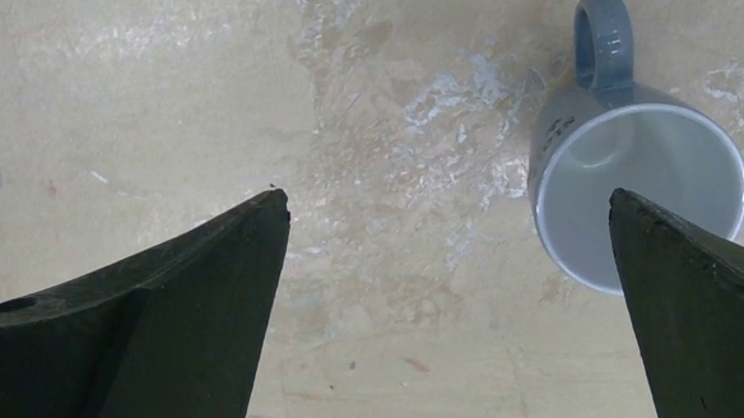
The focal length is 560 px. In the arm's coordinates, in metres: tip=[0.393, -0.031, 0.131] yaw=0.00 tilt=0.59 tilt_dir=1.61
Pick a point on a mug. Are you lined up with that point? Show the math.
Mug: pixel (619, 138)
Where the gripper would land: (454, 133)
Error right in the picture ≈ 0.077 m
Error up in the picture ≈ 0.000 m
Picture right, in the arm's axes = (cos(yaw), sin(yaw)) = (cos(0.00), sin(0.00)) = (1.000, 0.000)
Picture up, in the arm's axes = (-sin(yaw), cos(yaw)) = (0.000, 1.000)
Move = error right × picture right + error up × picture up = 0.077 × (1.000, 0.000) + 0.000 × (0.000, 1.000) = (0.077, 0.000) m
Goal = tip + move = (0.393, -0.031) + (0.077, 0.000) = (0.470, -0.031) m
Length of the move = √(0.077² + 0.000²) = 0.077 m
Lined up (within 0.02 m)? 0.077 ≥ 0.02, so no
